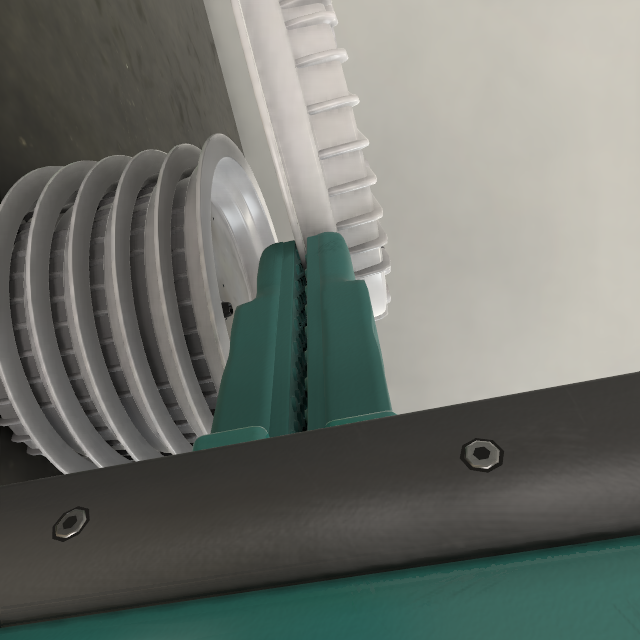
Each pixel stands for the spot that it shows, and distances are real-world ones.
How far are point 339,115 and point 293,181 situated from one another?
0.074 feet

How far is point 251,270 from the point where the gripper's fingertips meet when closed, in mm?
187

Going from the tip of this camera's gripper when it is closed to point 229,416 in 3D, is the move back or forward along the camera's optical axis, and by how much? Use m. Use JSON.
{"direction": "back", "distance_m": 0.060}

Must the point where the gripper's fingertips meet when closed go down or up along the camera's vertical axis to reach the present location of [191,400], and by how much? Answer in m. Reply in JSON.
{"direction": "down", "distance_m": 0.046}

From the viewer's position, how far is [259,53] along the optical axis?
0.137 meters

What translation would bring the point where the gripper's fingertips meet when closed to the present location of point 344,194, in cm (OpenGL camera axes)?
(1.0, 2.1, 0.3)

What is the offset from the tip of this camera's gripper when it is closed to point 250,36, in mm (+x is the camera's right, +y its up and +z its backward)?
(-15, 59, 15)

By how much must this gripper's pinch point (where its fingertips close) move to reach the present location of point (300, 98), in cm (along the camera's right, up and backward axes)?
(-0.2, 4.3, 1.4)

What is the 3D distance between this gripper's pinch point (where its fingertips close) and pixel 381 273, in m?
0.029

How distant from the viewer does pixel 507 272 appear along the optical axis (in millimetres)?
918

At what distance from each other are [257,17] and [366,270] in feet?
0.253

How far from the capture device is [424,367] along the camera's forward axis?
0.993 meters

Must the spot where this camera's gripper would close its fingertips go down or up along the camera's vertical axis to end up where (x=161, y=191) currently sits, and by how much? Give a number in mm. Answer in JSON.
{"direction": "up", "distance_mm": 35}

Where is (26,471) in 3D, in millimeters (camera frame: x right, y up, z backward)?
(-133, -69, -235)

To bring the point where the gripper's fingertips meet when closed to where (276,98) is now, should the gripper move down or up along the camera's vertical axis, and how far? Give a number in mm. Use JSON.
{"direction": "up", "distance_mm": 43}

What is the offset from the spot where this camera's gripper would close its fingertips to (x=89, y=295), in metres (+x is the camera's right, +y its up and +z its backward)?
(-0.087, -0.006, -0.050)

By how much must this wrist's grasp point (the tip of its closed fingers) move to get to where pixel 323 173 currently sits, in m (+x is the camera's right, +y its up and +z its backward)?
(0.004, 0.026, 0.006)

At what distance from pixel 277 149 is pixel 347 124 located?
0.025 m

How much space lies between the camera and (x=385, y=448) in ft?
0.205

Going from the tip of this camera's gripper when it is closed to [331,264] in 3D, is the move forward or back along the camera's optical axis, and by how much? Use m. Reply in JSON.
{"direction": "back", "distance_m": 0.023}
